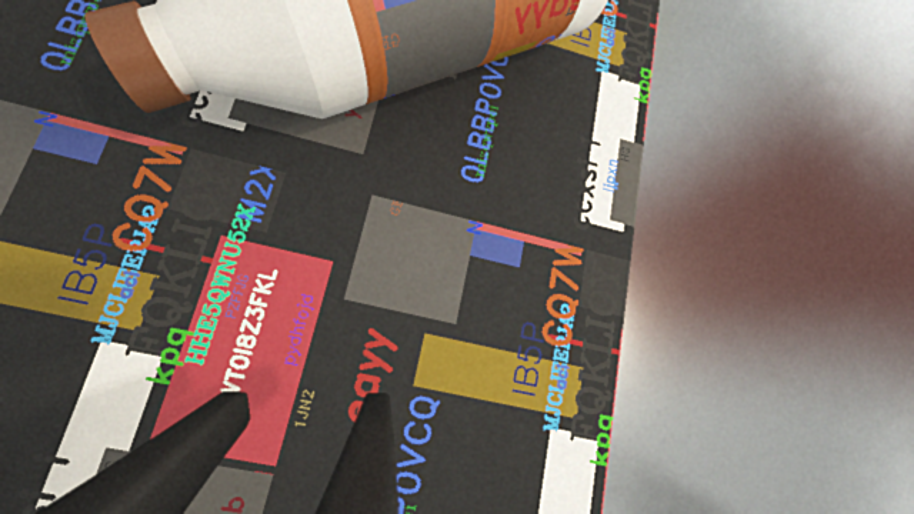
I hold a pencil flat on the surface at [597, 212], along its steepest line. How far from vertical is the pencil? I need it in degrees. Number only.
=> 90
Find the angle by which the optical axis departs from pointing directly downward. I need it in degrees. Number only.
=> 15
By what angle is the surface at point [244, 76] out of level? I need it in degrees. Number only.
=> 74
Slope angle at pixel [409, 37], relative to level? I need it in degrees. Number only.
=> 63
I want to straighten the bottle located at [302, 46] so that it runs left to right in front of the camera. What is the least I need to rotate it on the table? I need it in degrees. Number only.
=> 26
